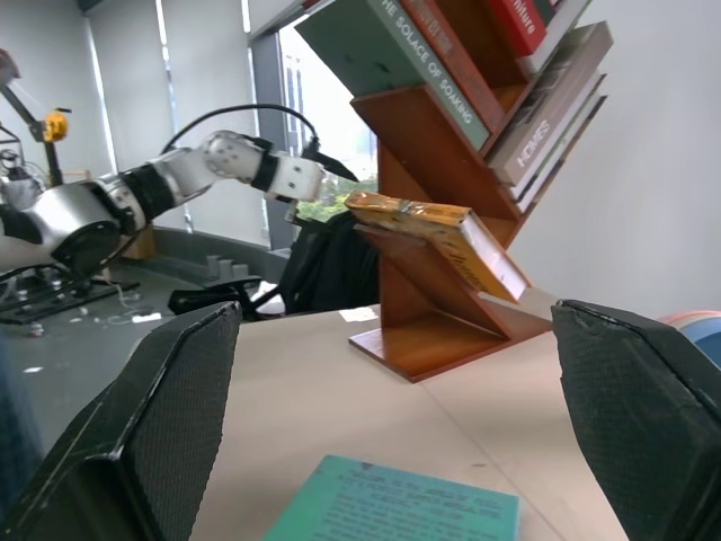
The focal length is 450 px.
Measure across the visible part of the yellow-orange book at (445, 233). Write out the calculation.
True size: about 18.4 cm
Opposite edges: (382, 195), (531, 284)
Apparent size = sqrt((531 - 382)^2 + (284 - 195)^2) = 174 px
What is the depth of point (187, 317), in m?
0.088
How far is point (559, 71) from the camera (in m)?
0.559
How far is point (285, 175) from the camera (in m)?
0.504
